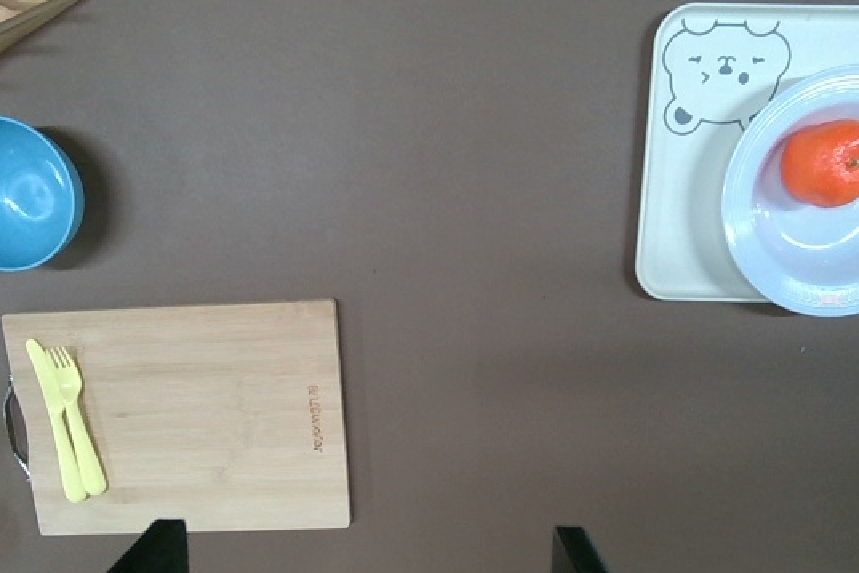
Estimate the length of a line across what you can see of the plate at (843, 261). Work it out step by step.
Actual size ≈ 21.9 cm
Edge pixels: (819, 74), (819, 314)
Size in pixels = 314 - 74 = 240 px
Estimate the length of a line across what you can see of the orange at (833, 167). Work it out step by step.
Actual size ≈ 7.2 cm
Edge pixels: (824, 124), (841, 205)
Size in pixels = sqrt((841 - 824)^2 + (205 - 124)^2) = 83 px
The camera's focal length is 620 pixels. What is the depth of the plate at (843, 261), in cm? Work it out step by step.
Depth = focal length * actual size / size in pixels = 620 * 21.9 / 240 = 56.6 cm
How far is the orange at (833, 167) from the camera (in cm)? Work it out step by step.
Depth = focal length * actual size / size in pixels = 620 * 7.2 / 83 = 53.8 cm
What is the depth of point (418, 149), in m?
0.581
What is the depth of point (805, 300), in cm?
58.7
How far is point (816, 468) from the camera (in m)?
0.634
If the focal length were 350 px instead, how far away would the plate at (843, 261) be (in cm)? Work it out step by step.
Depth = focal length * actual size / size in pixels = 350 * 21.9 / 240 = 31.9 cm
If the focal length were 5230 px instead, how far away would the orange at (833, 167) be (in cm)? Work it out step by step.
Depth = focal length * actual size / size in pixels = 5230 * 7.2 / 83 = 453.7 cm
